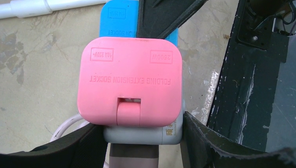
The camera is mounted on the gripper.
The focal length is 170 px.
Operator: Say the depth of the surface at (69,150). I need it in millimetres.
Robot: Looks like 79 millimetres.
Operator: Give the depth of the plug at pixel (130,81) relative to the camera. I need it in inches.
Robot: The camera is 4 inches from the plug at pixel (130,81).
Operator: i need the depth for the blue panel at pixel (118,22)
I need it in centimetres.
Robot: It's about 14 centimetres away.
